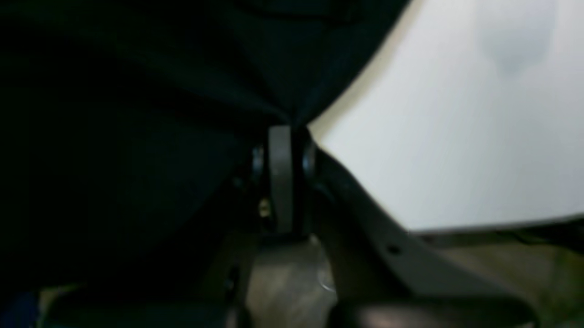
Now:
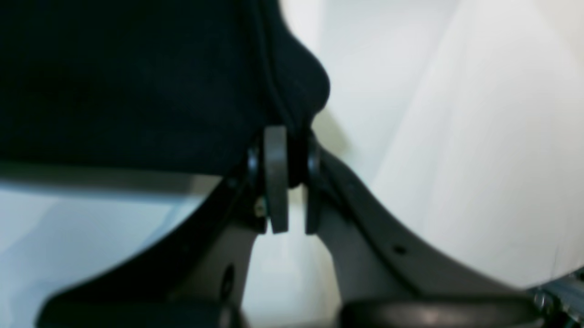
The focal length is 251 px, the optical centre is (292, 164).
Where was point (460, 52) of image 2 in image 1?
out of view
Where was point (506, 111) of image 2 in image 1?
out of view
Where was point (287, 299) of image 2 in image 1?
[450, 173]
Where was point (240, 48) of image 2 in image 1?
out of view
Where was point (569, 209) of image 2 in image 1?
out of view
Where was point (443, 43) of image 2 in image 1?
out of view
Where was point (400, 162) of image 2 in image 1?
out of view
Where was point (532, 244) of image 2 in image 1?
out of view
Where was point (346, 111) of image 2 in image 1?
out of view
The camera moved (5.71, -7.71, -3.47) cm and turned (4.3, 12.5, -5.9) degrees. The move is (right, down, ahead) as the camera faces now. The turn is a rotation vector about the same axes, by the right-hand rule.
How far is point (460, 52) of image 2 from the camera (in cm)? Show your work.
In image 1: out of view, so can't triangulate
Estimated depth ≈ 22.2 cm
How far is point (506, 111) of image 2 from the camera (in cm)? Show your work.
In image 1: out of view, so can't triangulate
Estimated depth ≈ 25.8 cm
